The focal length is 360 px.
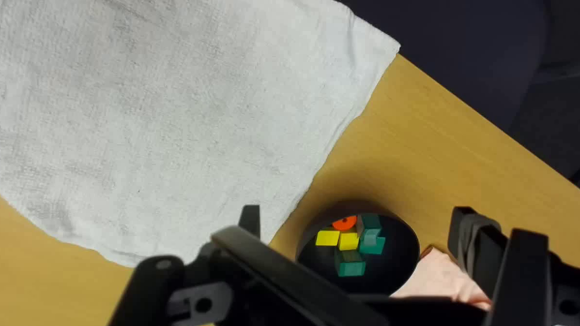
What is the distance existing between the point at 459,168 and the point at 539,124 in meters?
1.265

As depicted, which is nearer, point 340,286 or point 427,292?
point 340,286

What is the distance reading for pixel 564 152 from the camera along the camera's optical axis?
1.556m

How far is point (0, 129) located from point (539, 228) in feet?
2.474

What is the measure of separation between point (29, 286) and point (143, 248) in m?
0.180

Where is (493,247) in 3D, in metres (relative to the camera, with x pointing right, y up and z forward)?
(0.074, -0.031, 0.130)

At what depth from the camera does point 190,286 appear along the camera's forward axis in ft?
0.343

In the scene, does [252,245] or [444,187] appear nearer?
[252,245]

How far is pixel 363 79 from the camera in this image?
0.421 m

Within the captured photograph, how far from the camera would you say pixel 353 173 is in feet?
1.583

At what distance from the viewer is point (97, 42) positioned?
0.367 m

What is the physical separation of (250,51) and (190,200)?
0.692 ft

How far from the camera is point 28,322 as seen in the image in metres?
0.548

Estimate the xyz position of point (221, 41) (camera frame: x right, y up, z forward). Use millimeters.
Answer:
(-74, 131, 383)

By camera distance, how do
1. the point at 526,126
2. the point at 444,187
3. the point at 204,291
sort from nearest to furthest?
the point at 204,291, the point at 444,187, the point at 526,126

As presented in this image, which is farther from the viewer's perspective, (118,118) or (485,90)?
(485,90)

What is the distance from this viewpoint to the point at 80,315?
1.814 ft

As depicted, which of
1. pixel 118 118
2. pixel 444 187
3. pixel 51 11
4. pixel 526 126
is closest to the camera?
pixel 51 11

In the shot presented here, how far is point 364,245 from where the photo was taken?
0.504 metres

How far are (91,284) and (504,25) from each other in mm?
798

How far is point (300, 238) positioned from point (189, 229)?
6.17 inches

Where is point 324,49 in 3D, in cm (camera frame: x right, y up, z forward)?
(3.8, 12.7, 40.0)

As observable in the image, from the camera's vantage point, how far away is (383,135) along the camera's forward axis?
1.508ft
